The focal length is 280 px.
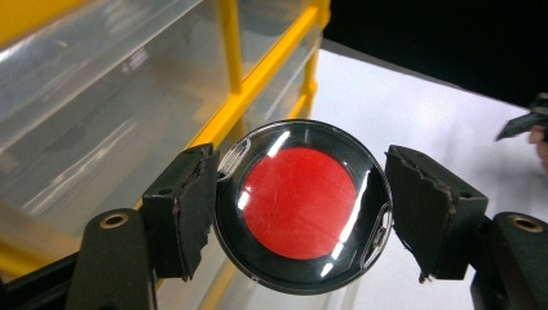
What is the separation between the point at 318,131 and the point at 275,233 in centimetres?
3.8

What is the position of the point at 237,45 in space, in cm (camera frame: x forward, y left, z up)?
(14.4, 1.9, 5.6)

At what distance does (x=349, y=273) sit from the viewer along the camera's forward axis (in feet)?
0.258

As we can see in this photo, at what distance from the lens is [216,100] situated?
6.11 inches

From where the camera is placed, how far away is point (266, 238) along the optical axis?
0.082m

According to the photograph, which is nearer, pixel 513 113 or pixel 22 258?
pixel 22 258

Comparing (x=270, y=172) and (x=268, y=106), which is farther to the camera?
(x=268, y=106)

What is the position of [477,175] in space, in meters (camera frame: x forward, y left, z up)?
(0.393, -0.287, -0.028)

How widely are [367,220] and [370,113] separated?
16.02 inches

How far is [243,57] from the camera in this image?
0.168 m

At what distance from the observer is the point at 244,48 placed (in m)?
0.169

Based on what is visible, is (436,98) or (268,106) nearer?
(268,106)

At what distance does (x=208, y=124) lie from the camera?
0.505 ft

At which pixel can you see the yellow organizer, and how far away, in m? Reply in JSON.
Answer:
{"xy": [233, 83], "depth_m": 0.161}

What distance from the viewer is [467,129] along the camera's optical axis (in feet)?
1.452

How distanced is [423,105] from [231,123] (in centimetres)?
42.0

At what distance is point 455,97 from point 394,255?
321 millimetres

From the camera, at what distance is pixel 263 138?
0.315ft
